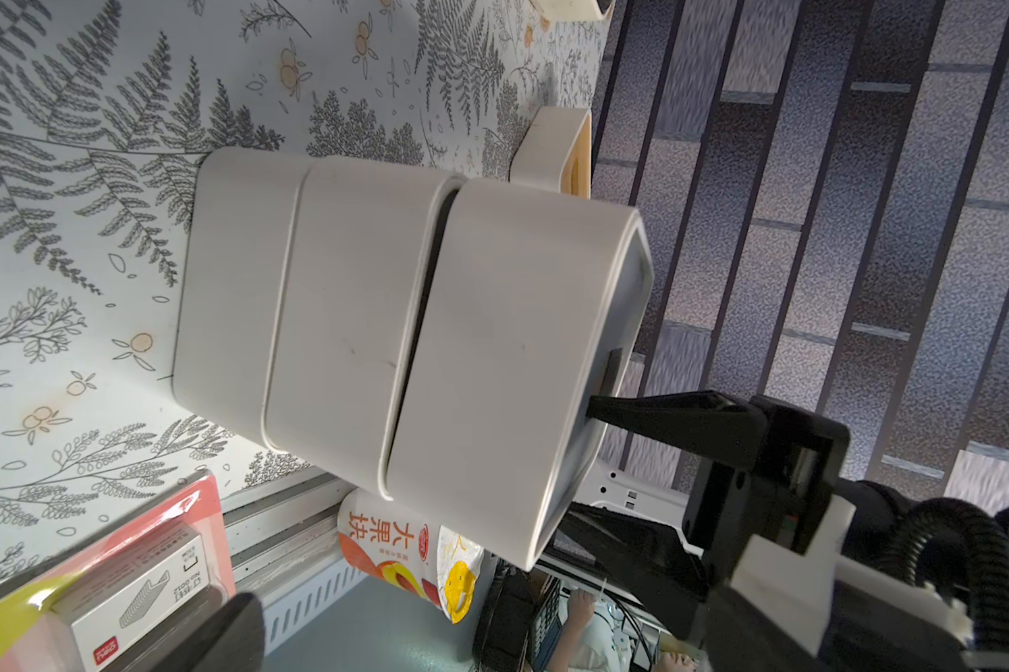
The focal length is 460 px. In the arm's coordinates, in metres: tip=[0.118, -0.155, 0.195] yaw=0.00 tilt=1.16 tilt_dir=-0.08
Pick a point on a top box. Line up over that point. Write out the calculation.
Top box: pixel (510, 341)
Going straight down, the gripper lands at: (1, 395)
Error right in the image: about 0.070 m
Error up in the image: about 0.019 m
Image right, in the arm's axes = (cos(yaw), sin(yaw)) = (cos(0.00), sin(0.00)) = (1.000, 0.000)
Image up, in the arm's axes = (-sin(yaw), cos(yaw)) = (0.000, 1.000)
Move = error right * image right + error up * image up = 0.070 * (1.000, 0.000) + 0.019 * (0.000, 1.000) = (0.070, 0.019) m
Goal = tip + move = (0.118, -0.155) + (0.070, 0.019) = (0.188, -0.136) m
Distance to move = sqrt(0.070^2 + 0.019^2) = 0.073 m
Lined up already (within 0.02 m)? 0.073 >= 0.02, so no
